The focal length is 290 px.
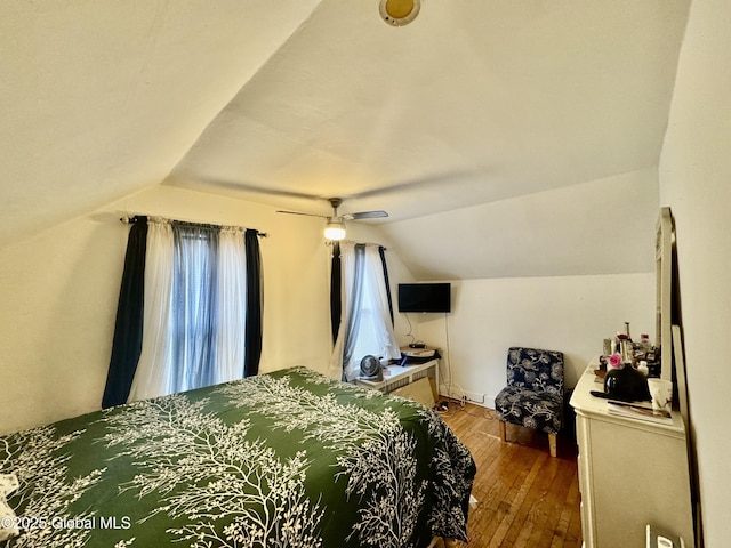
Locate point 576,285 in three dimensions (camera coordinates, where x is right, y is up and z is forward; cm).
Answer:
(236, -13, 327)

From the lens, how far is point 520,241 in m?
3.19

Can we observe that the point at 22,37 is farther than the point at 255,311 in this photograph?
No

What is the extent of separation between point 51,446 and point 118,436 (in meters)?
0.27

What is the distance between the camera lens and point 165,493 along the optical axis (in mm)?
1104

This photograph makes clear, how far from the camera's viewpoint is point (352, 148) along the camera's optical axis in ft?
5.81

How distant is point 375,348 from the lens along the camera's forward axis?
391 cm

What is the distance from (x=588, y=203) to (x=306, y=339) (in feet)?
9.87

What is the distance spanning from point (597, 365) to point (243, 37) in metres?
2.95

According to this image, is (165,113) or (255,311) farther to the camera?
(255,311)

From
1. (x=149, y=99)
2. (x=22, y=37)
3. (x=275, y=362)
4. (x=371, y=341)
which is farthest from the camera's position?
(x=371, y=341)

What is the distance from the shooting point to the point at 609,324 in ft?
9.99

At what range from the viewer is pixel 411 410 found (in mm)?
1827

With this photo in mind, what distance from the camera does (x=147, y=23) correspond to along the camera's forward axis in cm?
65

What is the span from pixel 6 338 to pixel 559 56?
319cm

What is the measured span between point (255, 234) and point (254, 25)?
2107 mm

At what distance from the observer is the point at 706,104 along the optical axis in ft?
2.55

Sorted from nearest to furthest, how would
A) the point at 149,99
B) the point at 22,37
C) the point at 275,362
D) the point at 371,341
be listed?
the point at 22,37 → the point at 149,99 → the point at 275,362 → the point at 371,341

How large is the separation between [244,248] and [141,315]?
3.16 feet

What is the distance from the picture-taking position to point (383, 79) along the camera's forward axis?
1188 millimetres

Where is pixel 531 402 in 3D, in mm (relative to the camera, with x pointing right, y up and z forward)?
(1654, -1279, 2902)

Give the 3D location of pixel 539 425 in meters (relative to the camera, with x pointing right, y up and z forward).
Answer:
(1.67, -1.45, 2.79)
